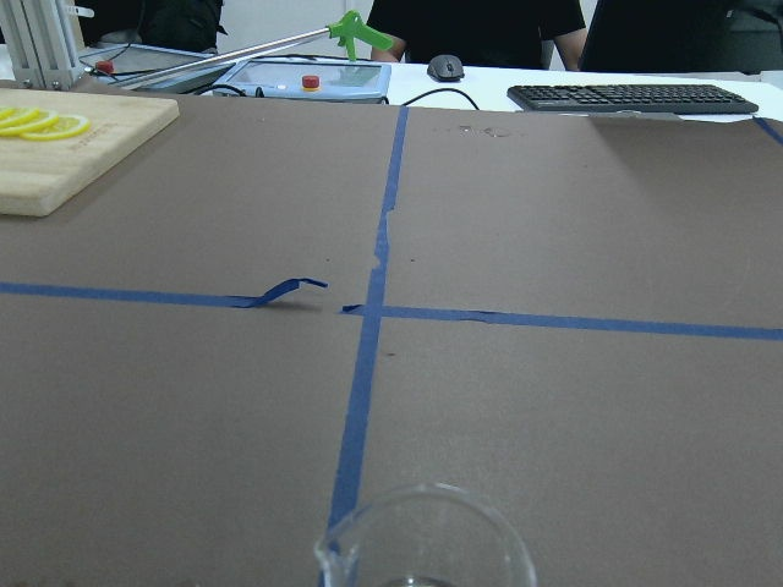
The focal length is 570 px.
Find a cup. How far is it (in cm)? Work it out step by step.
Position in the image: (428, 535)
Edge pixels: (326, 535), (518, 535)
Apparent size = 518 - 326 = 192 px
Actual size ≈ 7.1 cm
Depth = focal length * actual size / apparent size = 570 * 7.1 / 192 = 21.1 cm
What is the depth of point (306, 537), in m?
0.205
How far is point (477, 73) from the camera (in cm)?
120.9
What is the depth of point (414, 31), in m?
1.490
